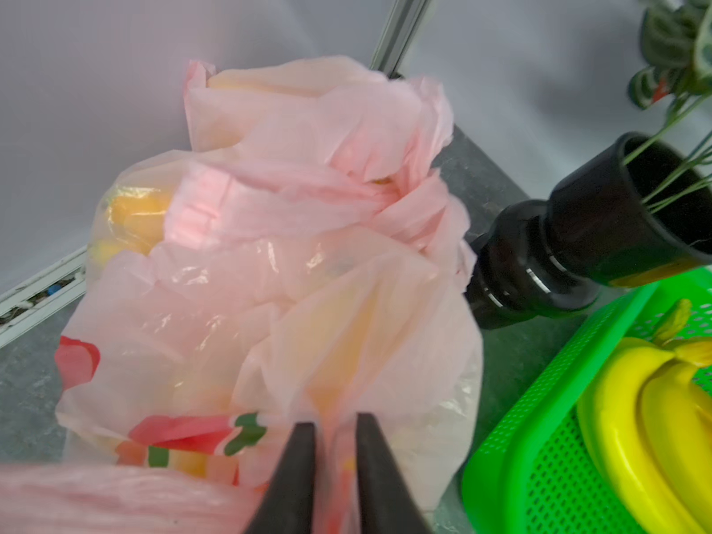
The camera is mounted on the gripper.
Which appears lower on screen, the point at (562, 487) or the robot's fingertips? the point at (562, 487)
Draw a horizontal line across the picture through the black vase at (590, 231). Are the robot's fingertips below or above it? below
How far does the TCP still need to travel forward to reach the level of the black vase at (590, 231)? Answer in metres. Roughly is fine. 0.13 metres
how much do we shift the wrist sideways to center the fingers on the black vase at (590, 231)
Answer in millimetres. 180 millimetres right
